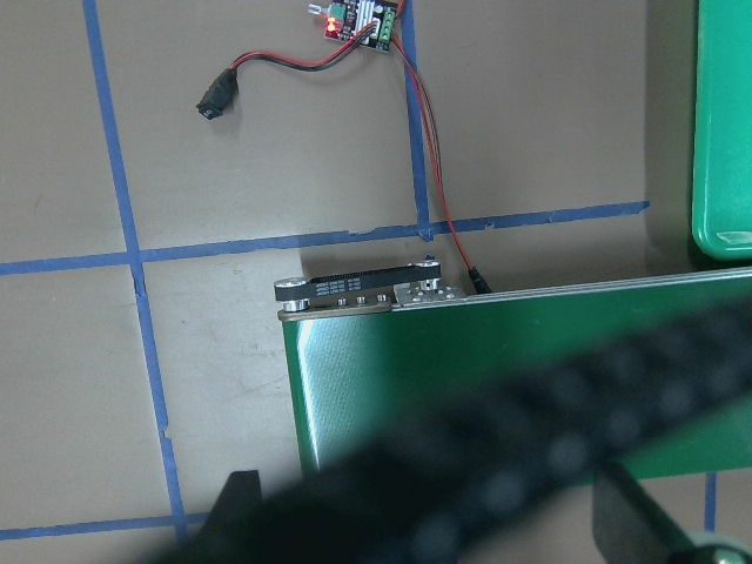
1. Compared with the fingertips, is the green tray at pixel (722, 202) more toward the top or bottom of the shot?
Top
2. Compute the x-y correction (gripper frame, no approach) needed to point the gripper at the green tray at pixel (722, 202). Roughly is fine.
Right by 26 cm, up by 9 cm
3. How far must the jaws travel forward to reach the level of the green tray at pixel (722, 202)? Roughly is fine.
~29 cm
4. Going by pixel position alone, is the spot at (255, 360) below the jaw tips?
No
